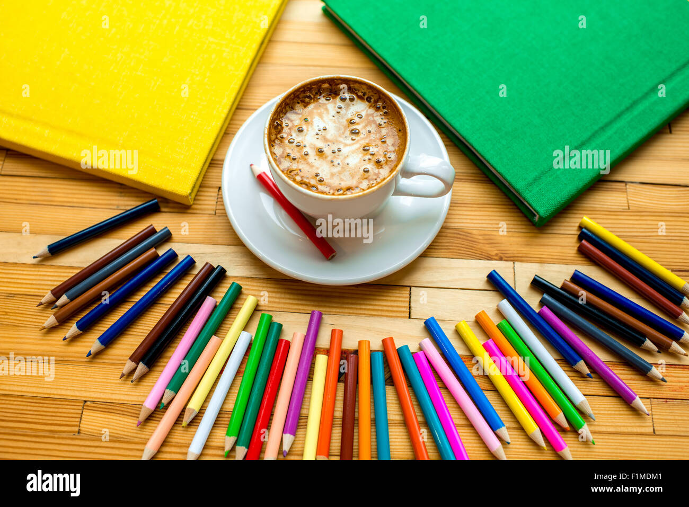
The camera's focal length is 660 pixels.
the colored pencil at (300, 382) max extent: 88 millimetres.
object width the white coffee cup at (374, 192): 76 millimetres.
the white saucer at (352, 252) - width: 133 millimetres.
